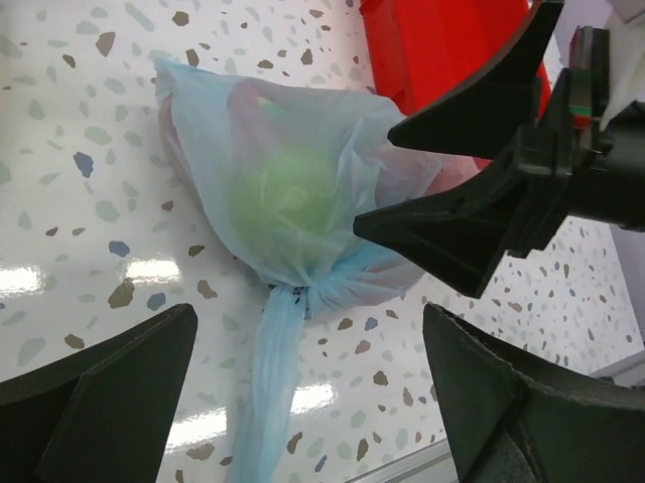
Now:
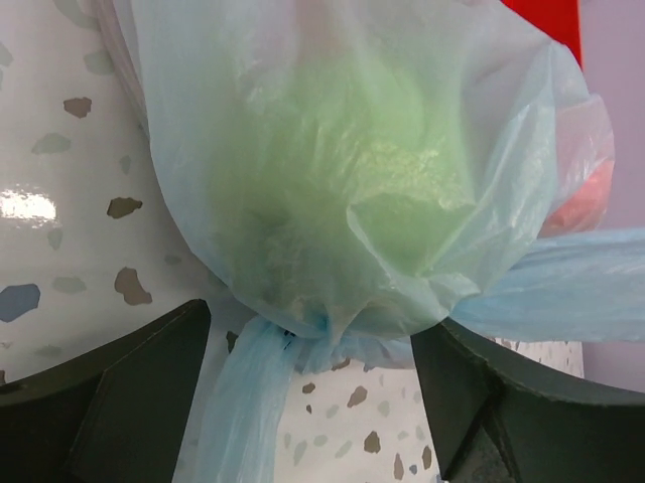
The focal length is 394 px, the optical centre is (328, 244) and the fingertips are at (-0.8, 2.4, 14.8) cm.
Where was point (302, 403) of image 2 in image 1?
[319, 350]
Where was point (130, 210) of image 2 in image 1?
[199, 251]
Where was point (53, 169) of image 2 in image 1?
[162, 238]
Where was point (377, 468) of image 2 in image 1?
[387, 396]
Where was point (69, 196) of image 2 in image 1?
[170, 249]
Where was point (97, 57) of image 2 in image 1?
[172, 179]
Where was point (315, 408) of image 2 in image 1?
[330, 353]
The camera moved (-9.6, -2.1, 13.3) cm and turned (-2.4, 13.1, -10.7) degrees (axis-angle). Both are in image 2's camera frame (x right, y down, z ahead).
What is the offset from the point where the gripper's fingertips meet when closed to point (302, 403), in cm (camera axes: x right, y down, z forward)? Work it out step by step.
Same point in image 1: (319, 350)
Lens distortion: small
Without the rotation = (319, 350) rotated by (2.4, -13.1, 10.7) degrees = (209, 324)
Shift in x = 209 − 302 = -93 px
Pixels from centre = 209 − 328 = -119 px
Depth = (focal length × move right − pixels from centre × move ahead) ÷ shift = (394 × (-9.6) − (-119) × 13.3) ÷ (-93) = (-3782.4 − (-1582.7)) ÷ (-93) = -2199.7 ÷ (-93) = 23.7 cm
Right of the camera = (x − centre x) × depth ÷ focal length = (302 − 328) × 23.7 ÷ 394 = -1.6 cm
Down from the camera = (y − centre y) × depth ÷ focal length = (403 − 244) × 23.7 ÷ 394 = 9.6 cm
From the fingertips = (right, down, depth) − fingertips = (-1.6, 9.6, 23.7) − (-0.8, 2.4, 14.8) = (-0.8, 7.2, 8.9) cm
Would closing now pinch that exact spot? no
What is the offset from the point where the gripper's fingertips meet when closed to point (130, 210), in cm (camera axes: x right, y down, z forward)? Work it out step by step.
Same point in image 1: (199, 251)
Lens distortion: small
Without the rotation = (199, 251) rotated by (2.4, -13.1, 10.7) degrees = (92, 199)
Shift in x = 92 − 130 = -38 px
Pixels from centre = 92 − 328 = -236 px
Depth = (focal length × move right − pixels from centre × move ahead) ÷ shift = (394 × (-9.6) − (-236) × 13.3) ÷ (-38) = (-3782.4 − (-3138.8)) ÷ (-38) = -643.6 ÷ (-38) = 16.9 cm
Right of the camera = (x − centre x) × depth ÷ focal length = (130 − 328) × 16.9 ÷ 394 = -8.5 cm
Down from the camera = (y − centre y) × depth ÷ focal length = (210 − 244) × 16.9 ÷ 394 = -1.5 cm
From the fingertips = (right, down, depth) − fingertips = (-8.5, -1.5, 16.9) − (-0.8, 2.4, 14.8) = (-7.7, -3.9, 2.1) cm
Would closing now pinch that exact spot? no
